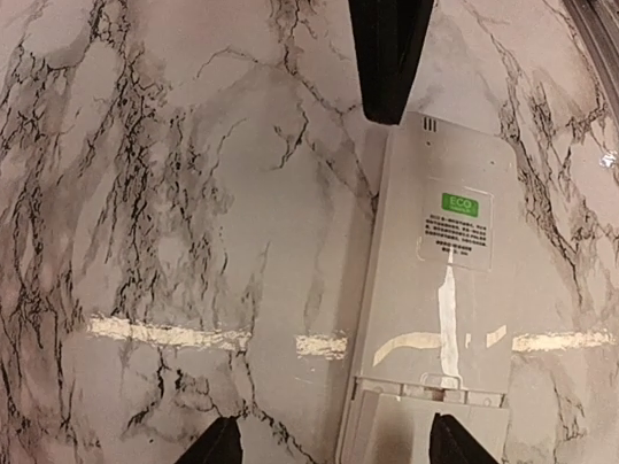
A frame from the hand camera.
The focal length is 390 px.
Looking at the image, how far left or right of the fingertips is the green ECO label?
4.2 centimetres to the right, approximately.
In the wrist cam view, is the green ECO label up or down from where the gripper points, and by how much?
Approximately 4.2 centimetres up.
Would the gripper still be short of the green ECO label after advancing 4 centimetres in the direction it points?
Yes.
